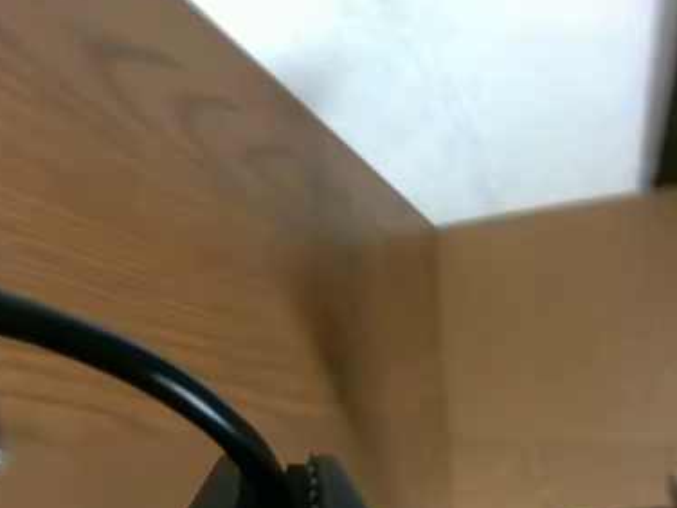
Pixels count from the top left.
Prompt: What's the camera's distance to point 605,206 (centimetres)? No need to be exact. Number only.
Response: 104

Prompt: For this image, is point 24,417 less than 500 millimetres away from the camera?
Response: yes

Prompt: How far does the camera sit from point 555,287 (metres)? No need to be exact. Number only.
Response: 1.05

